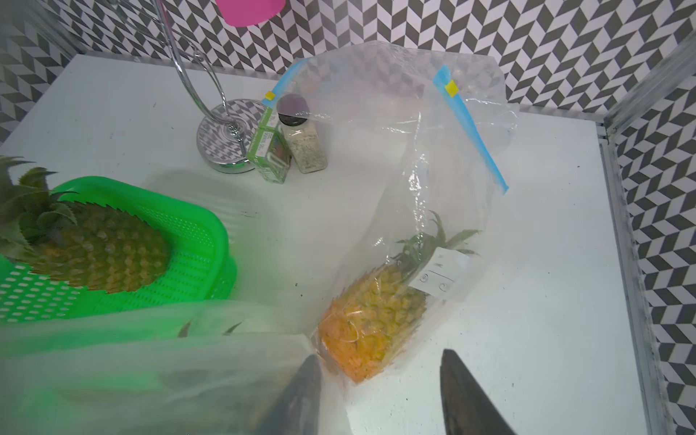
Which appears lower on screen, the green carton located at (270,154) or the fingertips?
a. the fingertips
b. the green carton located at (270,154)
a.

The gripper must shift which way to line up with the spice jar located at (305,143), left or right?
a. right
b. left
b.

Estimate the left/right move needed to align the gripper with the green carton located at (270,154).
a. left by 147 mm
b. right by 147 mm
a.

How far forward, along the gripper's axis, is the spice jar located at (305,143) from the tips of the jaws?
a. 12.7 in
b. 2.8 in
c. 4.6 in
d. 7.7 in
a.

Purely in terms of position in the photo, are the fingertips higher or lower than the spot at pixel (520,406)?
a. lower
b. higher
b.

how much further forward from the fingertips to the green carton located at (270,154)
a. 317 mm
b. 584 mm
a.

